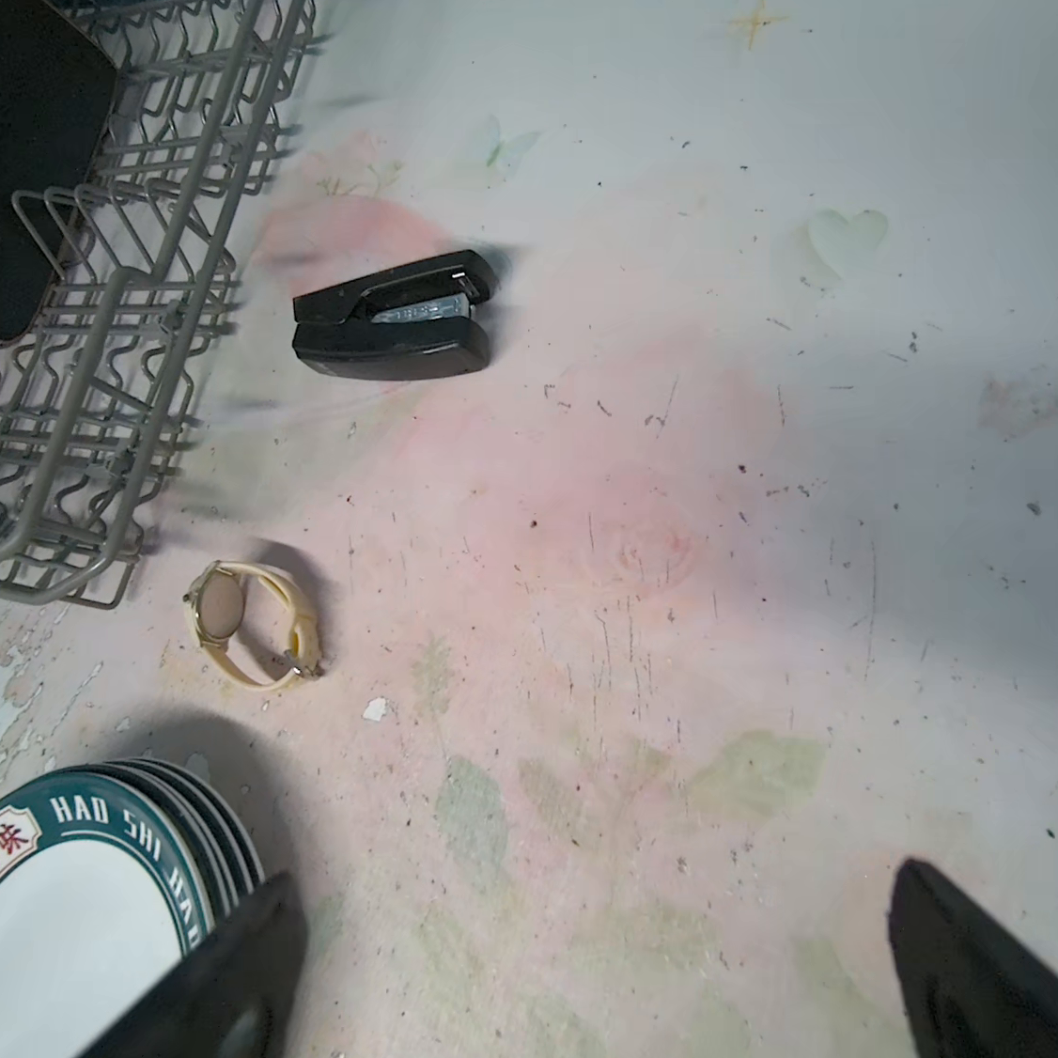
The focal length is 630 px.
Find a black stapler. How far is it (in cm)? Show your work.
Position in the image: (389, 326)
Edges: (293, 347), (472, 309)
Apparent size = √((472 − 293)² + (347 − 309)²) = 183 px
Physical size ≈ 9.7 cm
Depth = focal length × physical size ÷ apparent size = 630 × 9.7 ÷ 183 = 33.4 cm
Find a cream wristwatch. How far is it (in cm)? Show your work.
Position in the image: (213, 599)
Edges: (200, 642), (310, 602)
Apparent size = √((310 − 200)² + (642 − 602)²) = 117 px
Physical size ≈ 5.7 cm
Depth = focal length × physical size ÷ apparent size = 630 × 5.7 ÷ 117 = 30.7 cm
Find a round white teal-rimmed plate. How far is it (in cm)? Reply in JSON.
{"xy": [57, 913], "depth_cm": 29.2}
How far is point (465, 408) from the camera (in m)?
0.320
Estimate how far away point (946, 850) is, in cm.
22.0
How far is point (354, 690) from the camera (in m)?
0.296
